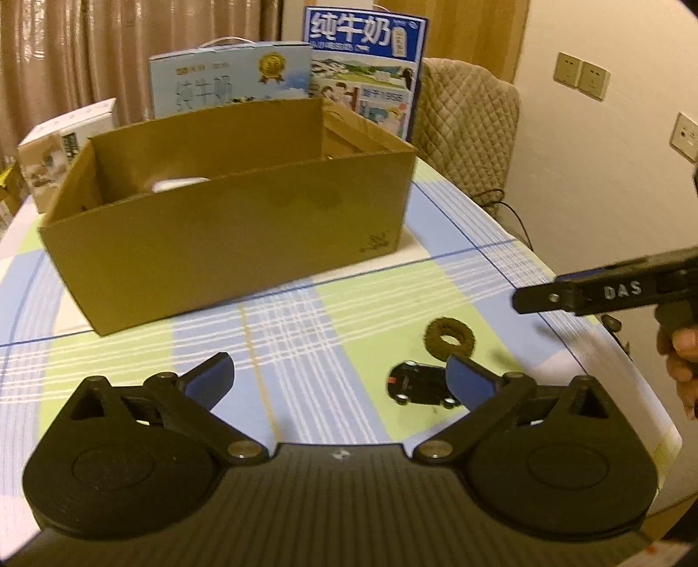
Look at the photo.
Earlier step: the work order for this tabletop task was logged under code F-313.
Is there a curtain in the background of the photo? Yes, a curtain hangs in the background.
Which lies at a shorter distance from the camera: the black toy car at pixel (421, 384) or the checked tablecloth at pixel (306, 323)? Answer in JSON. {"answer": "black toy car"}
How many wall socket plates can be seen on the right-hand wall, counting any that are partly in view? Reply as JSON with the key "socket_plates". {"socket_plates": 3}
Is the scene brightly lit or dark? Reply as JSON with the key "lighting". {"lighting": "bright"}
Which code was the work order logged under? The work order was logged under code F-313.
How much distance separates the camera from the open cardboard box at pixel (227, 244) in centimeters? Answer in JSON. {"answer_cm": 25.5}
